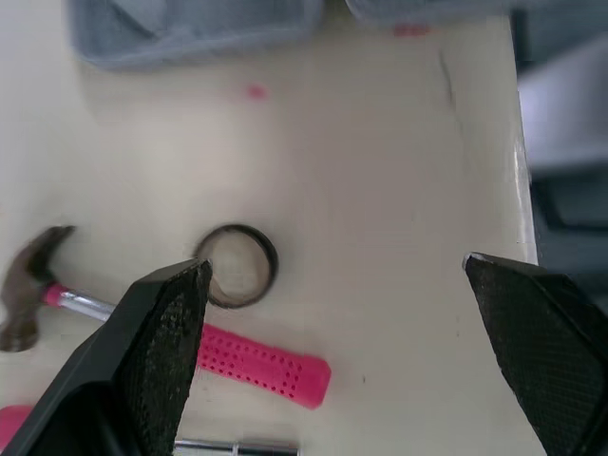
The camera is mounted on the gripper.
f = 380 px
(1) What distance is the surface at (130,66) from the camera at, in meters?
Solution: about 0.181 meters
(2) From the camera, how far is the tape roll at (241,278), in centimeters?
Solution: about 18.0 centimeters
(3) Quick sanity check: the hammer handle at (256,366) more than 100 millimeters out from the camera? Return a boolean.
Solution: true
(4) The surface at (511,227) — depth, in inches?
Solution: about 6.9 inches
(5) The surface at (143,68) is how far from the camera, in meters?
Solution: about 0.182 meters
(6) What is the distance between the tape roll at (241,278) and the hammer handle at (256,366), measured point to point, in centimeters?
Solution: about 4.1 centimeters
